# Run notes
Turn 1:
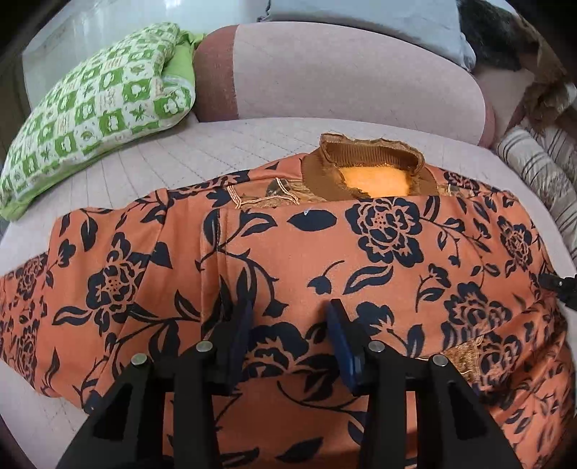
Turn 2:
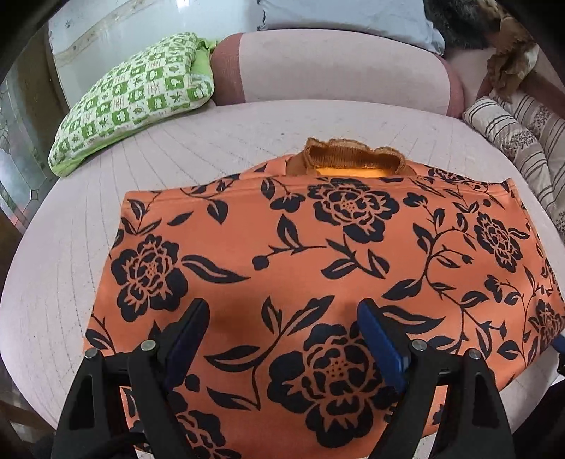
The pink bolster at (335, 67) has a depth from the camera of 43 centimeters.
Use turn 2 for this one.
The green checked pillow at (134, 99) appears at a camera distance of 33 centimeters.
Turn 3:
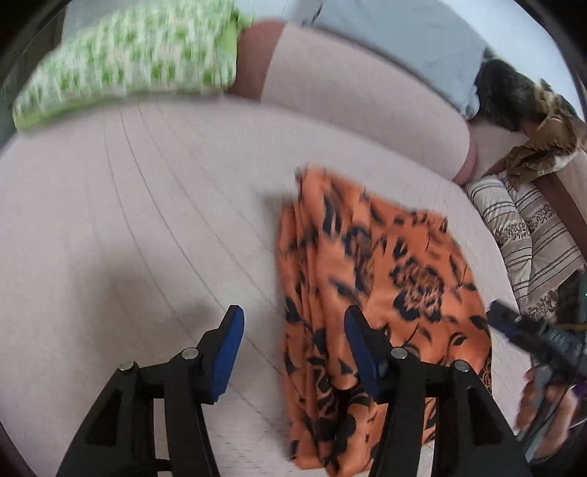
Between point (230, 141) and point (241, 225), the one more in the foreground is point (241, 225).
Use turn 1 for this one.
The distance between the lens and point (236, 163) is 20 centimeters.
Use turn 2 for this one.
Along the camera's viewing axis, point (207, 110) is 43 centimeters out.
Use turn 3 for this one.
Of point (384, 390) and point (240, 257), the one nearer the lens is point (384, 390).
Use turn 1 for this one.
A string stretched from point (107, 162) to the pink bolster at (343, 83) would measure 42 centimeters.
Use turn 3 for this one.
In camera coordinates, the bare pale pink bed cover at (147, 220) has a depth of 17 centimeters.
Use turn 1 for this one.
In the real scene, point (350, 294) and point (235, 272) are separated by 7 centimeters, point to point.
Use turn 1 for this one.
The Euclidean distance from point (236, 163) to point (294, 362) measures 18 centimeters.
